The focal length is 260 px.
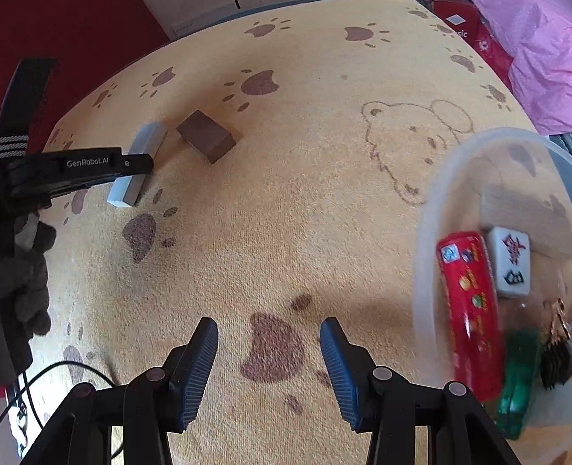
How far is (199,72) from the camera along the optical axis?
10.57 inches

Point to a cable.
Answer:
(67,362)

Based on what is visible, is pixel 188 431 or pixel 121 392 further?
pixel 188 431

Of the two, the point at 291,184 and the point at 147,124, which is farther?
the point at 147,124

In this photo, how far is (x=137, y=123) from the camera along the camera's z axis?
264 mm

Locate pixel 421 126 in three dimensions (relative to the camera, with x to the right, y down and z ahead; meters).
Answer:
(0.108, -0.086, 0.178)

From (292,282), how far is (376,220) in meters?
0.07

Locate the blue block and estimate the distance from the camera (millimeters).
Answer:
(149,138), 221 millimeters

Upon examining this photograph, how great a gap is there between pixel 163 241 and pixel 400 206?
0.574 feet

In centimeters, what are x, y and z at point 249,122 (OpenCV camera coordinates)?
(-3.0, -9.7, 21.4)

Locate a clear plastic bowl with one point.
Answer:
(420,262)

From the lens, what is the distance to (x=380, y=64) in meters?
0.21

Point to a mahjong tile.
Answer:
(510,260)

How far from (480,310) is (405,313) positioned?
46 mm

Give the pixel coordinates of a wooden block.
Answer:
(525, 219)

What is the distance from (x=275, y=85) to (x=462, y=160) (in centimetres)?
17.8

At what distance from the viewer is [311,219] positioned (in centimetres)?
17.0

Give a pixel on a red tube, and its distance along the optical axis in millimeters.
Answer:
(471, 313), 102 millimeters

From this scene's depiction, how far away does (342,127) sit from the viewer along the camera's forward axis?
0.19 m

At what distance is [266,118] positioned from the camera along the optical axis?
211 mm

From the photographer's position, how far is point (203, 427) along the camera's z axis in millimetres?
135

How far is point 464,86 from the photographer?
0.18m

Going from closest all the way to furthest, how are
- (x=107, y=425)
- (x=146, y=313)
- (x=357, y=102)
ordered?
(x=107, y=425) → (x=146, y=313) → (x=357, y=102)
